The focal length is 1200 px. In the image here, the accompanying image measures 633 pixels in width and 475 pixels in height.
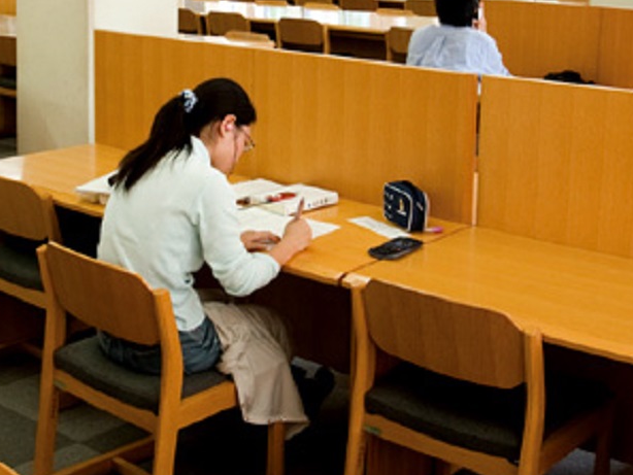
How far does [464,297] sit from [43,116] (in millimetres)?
2580

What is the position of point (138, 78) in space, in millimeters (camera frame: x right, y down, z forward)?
(-613, -547, 4131)

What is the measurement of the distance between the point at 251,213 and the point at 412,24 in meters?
4.49

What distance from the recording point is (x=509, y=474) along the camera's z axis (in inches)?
98.5

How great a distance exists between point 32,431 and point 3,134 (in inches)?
168

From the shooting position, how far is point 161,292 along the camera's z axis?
2.56 metres

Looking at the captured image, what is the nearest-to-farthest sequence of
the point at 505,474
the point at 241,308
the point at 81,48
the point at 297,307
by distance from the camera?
the point at 505,474
the point at 241,308
the point at 297,307
the point at 81,48

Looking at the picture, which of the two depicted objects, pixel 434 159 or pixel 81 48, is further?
pixel 81 48

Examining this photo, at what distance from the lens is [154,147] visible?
2847 mm

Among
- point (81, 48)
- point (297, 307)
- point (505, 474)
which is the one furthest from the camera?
point (81, 48)

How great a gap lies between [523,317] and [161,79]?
1902mm

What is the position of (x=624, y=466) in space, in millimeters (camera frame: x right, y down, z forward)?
(854, 635, 3332)

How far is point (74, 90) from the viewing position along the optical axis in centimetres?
457

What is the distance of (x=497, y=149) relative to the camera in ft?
10.5

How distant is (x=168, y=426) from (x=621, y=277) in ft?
3.68

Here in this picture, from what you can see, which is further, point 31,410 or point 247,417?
point 31,410

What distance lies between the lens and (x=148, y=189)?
2.80 metres

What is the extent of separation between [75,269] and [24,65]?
2357mm

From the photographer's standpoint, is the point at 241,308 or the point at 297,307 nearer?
the point at 241,308

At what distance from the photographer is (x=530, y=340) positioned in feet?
7.73

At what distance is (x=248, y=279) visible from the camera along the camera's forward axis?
2794mm

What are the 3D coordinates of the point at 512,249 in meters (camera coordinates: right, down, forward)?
(0.50, 0.03, 3.08)

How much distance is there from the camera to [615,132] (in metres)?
2.96
